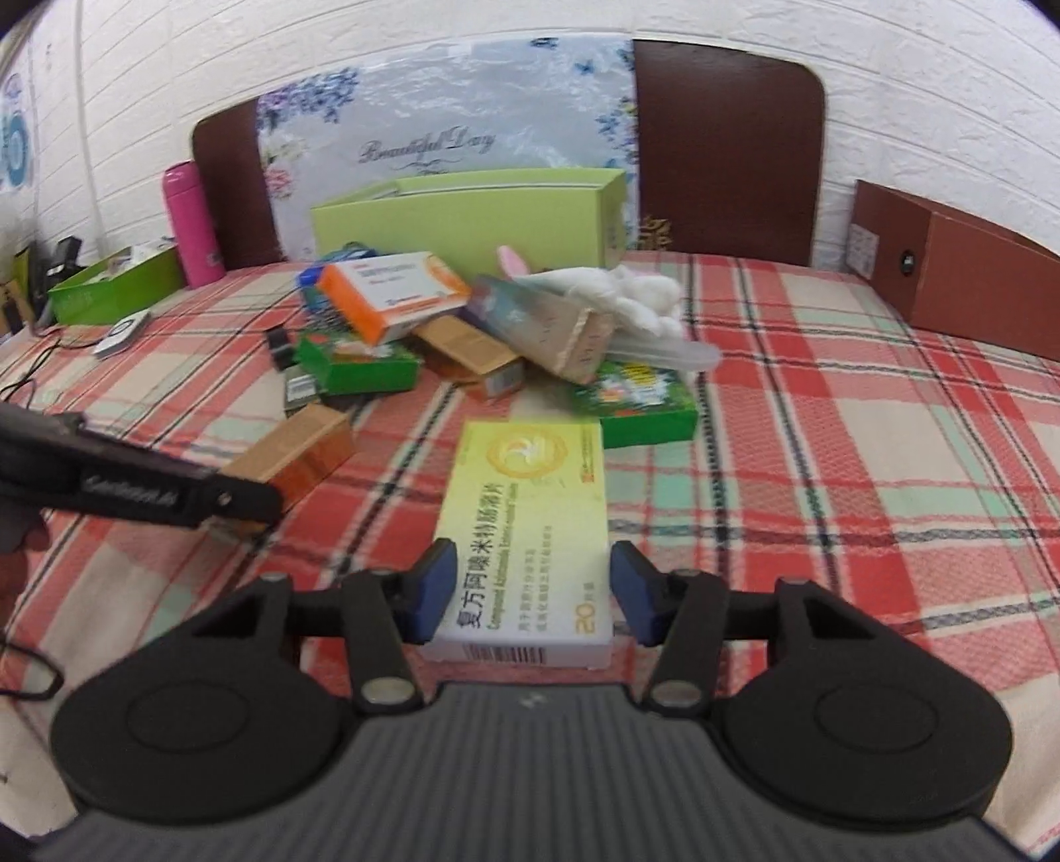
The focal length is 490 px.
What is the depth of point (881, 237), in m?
0.38
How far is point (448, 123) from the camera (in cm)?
47.4
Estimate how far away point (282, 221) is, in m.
0.58
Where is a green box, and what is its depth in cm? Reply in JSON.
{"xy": [561, 217], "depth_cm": 35.1}
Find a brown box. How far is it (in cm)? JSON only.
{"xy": [469, 357], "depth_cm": 28.6}
